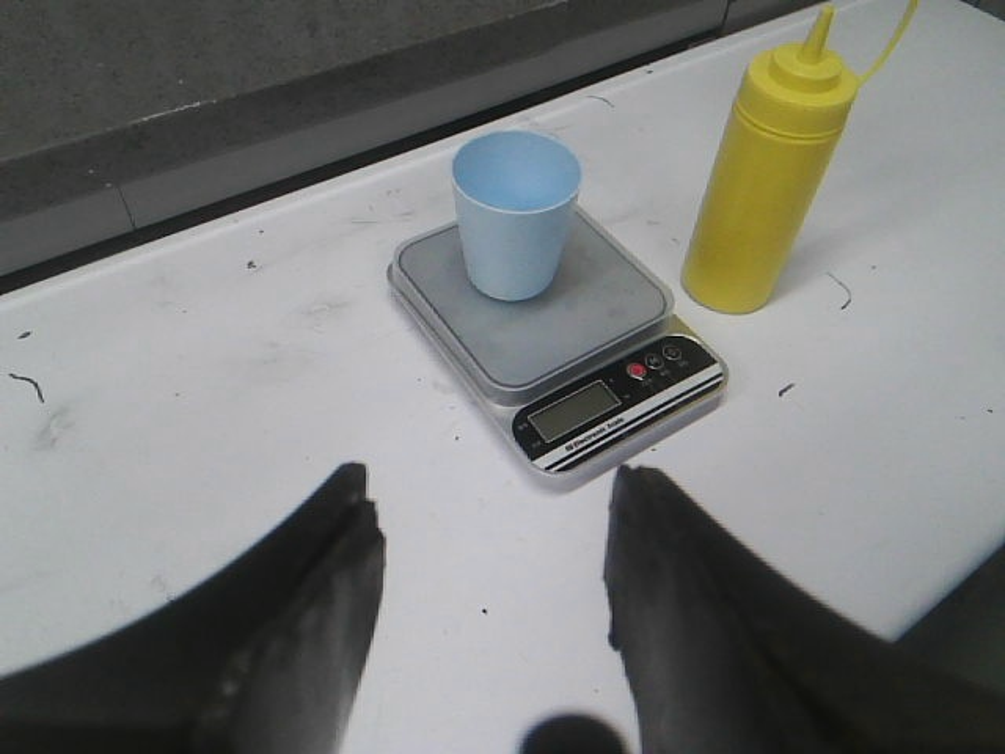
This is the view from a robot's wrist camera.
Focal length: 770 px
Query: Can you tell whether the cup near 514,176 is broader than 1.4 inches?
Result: Yep
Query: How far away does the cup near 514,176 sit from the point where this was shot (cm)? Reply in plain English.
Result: The depth of the cup near 514,176 is 46 centimetres.
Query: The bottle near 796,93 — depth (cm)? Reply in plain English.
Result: The z-distance from the camera to the bottle near 796,93 is 42 centimetres.
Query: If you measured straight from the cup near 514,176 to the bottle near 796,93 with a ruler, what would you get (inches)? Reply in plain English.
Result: In the real scene, the cup near 514,176 and the bottle near 796,93 are separated by 6 inches, point to point.
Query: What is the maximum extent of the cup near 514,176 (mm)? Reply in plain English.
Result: Measured along its longest side, the cup near 514,176 is about 101 millimetres.
